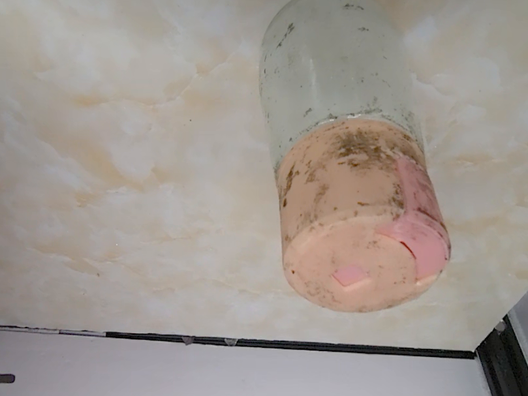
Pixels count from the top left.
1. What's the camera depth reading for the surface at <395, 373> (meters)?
0.418 m.
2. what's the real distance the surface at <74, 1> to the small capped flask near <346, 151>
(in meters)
0.140 m.
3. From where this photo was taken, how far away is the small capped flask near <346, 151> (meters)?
0.110 m.
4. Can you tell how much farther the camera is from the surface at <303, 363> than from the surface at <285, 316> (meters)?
0.070 m.
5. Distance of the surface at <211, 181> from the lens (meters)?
0.250 m.
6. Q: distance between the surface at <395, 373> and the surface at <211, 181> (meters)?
0.279 m.
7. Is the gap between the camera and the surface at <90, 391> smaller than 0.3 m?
No.
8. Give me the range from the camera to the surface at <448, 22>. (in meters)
0.178 m.
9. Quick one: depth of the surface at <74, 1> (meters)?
0.180 m.
